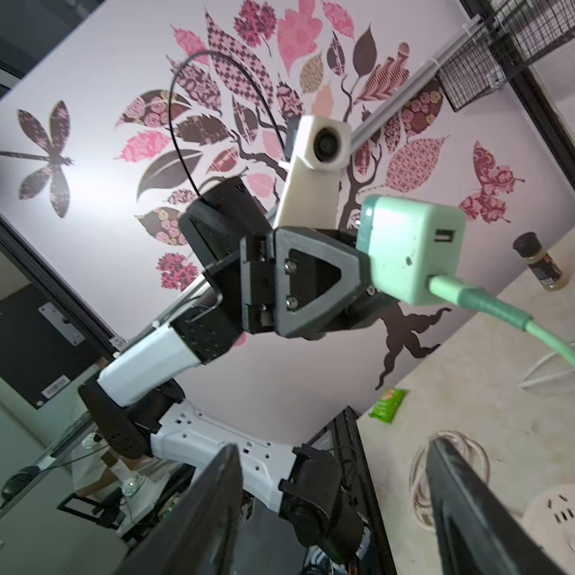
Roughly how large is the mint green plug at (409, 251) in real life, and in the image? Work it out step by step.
True size ≈ 4.9 cm
Edge pixels: (357, 243), (459, 260)
Apparent size = sqrt((459 - 357)^2 + (260 - 243)^2) = 103 px
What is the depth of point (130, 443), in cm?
42.9
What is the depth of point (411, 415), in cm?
61.0
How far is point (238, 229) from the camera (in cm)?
27.8
